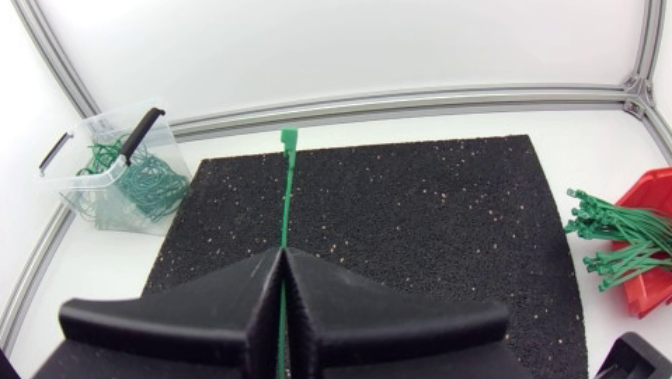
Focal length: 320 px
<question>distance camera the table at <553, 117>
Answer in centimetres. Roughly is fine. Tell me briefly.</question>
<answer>About 50 cm.</answer>
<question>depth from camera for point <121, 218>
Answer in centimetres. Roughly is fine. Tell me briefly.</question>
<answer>About 46 cm from the camera.</answer>
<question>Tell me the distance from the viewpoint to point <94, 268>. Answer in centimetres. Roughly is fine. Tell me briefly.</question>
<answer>About 46 cm from the camera.</answer>
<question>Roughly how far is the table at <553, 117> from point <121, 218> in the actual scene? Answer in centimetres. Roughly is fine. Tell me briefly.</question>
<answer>Best guess: 82 cm.</answer>
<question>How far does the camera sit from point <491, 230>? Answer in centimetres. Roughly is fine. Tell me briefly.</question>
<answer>38 cm from the camera.</answer>
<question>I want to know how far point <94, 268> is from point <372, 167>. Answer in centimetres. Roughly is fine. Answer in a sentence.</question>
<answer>That's roughly 53 cm.</answer>
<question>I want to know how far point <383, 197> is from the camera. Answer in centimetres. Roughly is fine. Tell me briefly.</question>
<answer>Looks like 45 cm.</answer>
